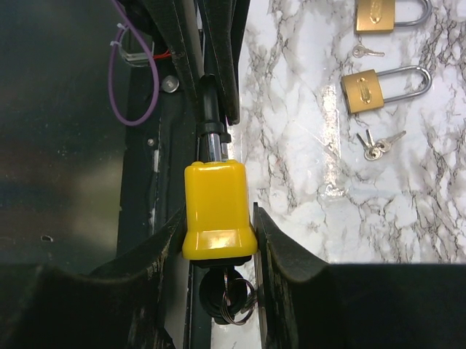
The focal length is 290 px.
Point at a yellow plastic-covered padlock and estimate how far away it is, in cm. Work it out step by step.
Location: (220, 233)
Endpoints: (213, 162), (220, 258)
Size in the image = √((220 − 213)² + (258 − 162)²) = 96 px
Actual size ≈ 3.4 cm
Distance = focal length × actual size / size in the image = 290 × 3.4 / 96 = 10.3 cm
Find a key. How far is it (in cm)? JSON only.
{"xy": [360, 51], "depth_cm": 41.9}
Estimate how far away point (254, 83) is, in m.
0.446
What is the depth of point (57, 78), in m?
0.526
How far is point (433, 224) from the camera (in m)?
0.368
